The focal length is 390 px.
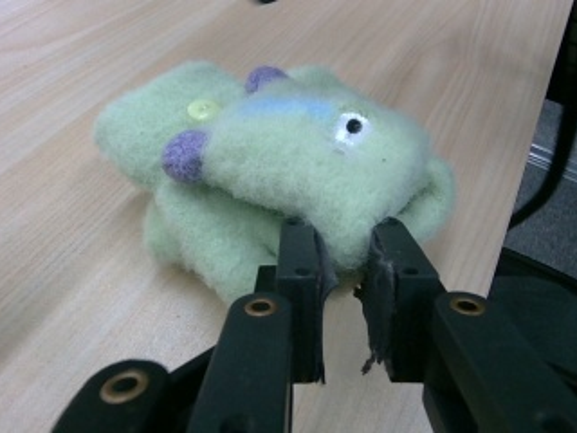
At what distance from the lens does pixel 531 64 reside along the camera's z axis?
0.234 meters

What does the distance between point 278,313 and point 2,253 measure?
0.127 meters

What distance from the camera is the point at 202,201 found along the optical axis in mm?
106

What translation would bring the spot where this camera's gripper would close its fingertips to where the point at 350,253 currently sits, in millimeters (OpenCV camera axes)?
(-2, 0, -31)

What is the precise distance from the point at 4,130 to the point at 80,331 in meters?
0.102

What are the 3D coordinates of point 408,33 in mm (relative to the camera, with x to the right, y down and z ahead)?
(75, -115, 241)

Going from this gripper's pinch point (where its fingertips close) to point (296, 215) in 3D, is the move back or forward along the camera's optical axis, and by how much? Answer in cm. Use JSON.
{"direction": "back", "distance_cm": 2.5}

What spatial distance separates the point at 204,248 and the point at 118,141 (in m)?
0.051

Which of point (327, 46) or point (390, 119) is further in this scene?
point (327, 46)

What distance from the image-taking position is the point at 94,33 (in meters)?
0.216

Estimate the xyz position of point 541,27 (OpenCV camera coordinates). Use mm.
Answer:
(173, -129, 256)

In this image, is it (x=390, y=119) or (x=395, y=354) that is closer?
(x=395, y=354)

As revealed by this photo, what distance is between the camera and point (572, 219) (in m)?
1.042

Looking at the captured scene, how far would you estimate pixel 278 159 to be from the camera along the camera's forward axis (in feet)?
0.285

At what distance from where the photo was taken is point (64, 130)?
177 millimetres

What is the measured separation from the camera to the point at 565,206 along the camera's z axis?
3.495 ft

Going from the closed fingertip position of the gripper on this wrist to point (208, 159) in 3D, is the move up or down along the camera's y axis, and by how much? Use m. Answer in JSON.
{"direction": "up", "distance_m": 0.021}

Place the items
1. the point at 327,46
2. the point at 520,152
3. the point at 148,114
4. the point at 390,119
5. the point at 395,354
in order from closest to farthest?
the point at 395,354 < the point at 390,119 < the point at 148,114 < the point at 520,152 < the point at 327,46

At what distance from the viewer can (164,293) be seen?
0.140 m

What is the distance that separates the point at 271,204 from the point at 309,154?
14mm

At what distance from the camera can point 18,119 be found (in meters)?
0.178

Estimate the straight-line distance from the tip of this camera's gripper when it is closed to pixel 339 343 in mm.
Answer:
42

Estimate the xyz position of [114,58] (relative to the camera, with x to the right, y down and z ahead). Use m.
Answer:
(-0.090, -0.082, 0.206)

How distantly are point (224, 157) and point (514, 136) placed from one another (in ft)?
0.570

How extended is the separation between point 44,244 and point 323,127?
116mm

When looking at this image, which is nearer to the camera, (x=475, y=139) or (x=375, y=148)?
(x=375, y=148)

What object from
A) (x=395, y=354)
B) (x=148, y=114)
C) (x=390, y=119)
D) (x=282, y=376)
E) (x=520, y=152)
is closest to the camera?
(x=282, y=376)
